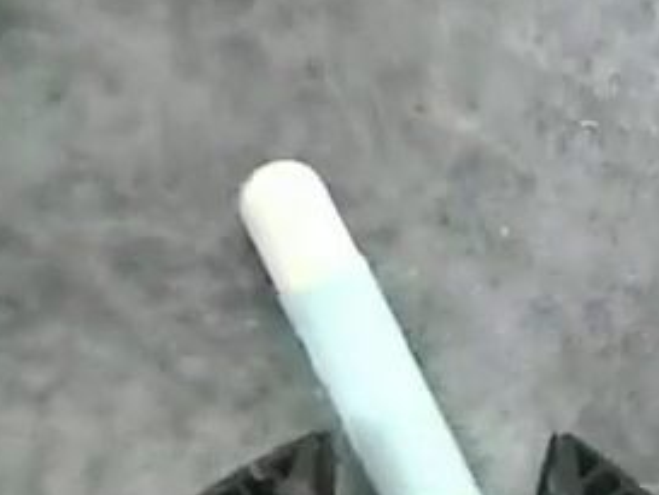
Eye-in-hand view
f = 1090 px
**Tell me: the point at column 293, row 462 or the point at column 117, row 162, which is nearer the camera?**
the point at column 293, row 462

**distance from camera to the pale blue marker near column 372, row 392?**
around 0.149 meters

**I want to know how far the point at column 341, row 295 is from the camera.**
around 0.150 meters

**Estimate, in the real 3D scene, the distance from the pale blue marker near column 372, row 392 to the point at column 211, row 78.**
around 0.052 meters

